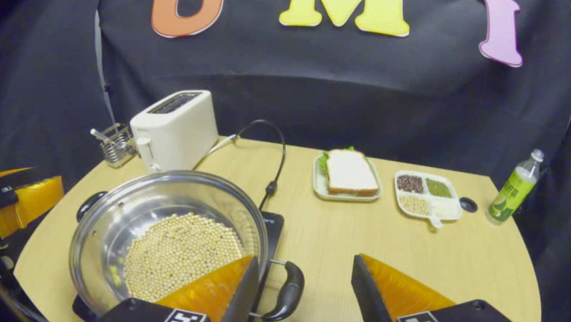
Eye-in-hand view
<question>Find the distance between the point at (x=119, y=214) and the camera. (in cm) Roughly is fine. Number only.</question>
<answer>28</answer>
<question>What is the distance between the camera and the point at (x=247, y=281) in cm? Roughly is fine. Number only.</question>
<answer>11</answer>
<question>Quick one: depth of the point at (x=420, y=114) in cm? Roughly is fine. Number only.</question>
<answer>60</answer>
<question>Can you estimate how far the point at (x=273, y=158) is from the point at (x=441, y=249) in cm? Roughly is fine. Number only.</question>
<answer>45</answer>
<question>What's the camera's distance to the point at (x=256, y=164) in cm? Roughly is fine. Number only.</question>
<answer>57</answer>
